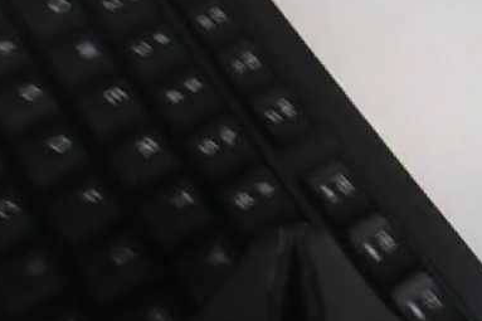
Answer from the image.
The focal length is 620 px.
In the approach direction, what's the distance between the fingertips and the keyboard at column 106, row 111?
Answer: Approx. 0.062 m.
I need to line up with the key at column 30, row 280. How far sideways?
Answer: 0.063 m left.
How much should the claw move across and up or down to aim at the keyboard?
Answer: 0.050 m left; 0.018 m up.
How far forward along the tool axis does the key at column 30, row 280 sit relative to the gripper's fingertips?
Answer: Approx. 0.031 m.
